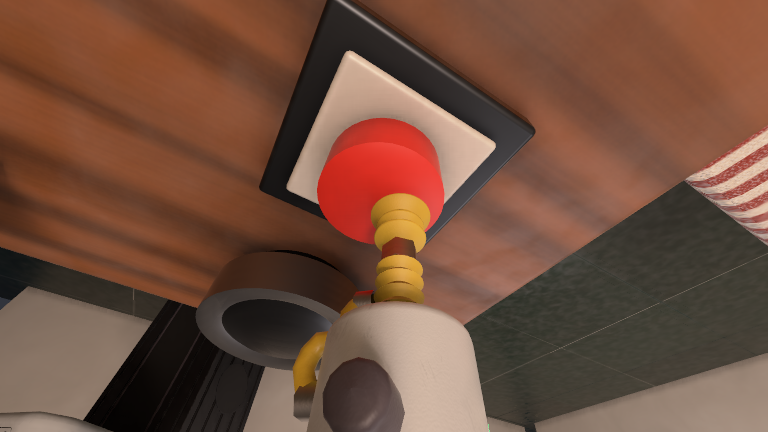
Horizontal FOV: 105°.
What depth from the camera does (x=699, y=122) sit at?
0.137m

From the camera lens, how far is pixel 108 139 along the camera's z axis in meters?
0.159

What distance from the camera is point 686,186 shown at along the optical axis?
1067 mm

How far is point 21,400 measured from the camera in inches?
56.57

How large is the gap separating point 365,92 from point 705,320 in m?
2.347

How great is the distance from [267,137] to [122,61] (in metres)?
0.067

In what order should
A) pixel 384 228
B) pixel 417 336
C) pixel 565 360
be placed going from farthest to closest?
pixel 565 360 > pixel 384 228 > pixel 417 336

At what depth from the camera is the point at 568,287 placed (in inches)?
57.79

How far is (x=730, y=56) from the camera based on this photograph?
0.120 metres

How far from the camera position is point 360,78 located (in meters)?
0.114

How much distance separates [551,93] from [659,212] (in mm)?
1419

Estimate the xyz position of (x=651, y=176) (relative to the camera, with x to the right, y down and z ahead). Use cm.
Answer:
(14.1, -2.1, 15.6)

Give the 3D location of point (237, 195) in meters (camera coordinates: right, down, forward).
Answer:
(-0.089, -0.012, 0.179)

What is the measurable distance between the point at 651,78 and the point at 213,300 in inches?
9.79

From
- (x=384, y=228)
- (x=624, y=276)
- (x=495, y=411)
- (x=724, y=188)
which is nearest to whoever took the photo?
(x=384, y=228)

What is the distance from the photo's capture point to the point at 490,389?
2322mm

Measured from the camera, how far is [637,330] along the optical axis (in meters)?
1.681

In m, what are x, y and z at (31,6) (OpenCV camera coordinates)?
(-0.144, -0.086, 0.121)

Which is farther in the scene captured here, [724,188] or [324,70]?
[724,188]

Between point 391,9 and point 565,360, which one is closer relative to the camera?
point 391,9

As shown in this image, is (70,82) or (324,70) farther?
(70,82)

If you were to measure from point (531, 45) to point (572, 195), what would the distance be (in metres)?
0.087

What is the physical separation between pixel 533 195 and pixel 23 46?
0.255m
